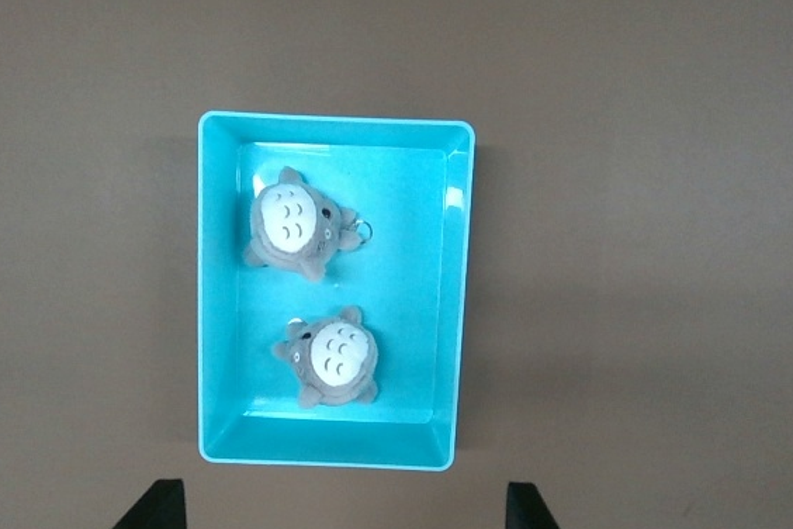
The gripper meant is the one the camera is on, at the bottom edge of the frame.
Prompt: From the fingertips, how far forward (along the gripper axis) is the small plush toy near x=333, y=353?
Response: Roughly 37.2 centimetres.

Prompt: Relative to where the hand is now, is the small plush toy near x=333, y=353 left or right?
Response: Left.

